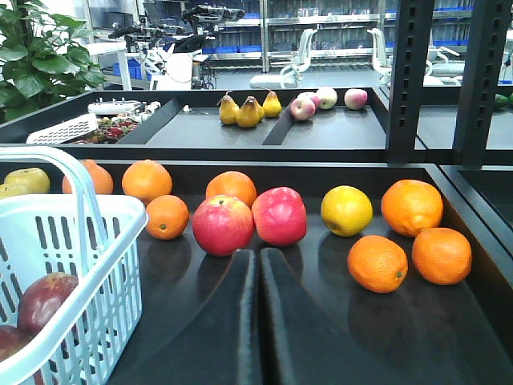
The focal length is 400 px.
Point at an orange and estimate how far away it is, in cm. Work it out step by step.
Location: (377, 260)
Edges: (362, 286), (392, 242)
Apparent size = √((392 - 362)² + (286 - 242)²) = 53 px
Physical size ≈ 6.8 cm
Distance from the camera = focal length × physical size / apparent size = 400 × 6.8 / 53 = 51.3 cm
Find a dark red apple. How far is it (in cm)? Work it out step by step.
Location: (278, 208)
Edges: (273, 188), (287, 245)
Apparent size = √((287 - 273)² + (245 - 188)²) = 59 px
Physical size ≈ 8.9 cm
Distance from the camera = focal length × physical size / apparent size = 400 × 8.9 / 59 = 60.3 cm
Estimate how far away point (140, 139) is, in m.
1.17
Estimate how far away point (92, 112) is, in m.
1.42
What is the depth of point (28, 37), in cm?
220.7
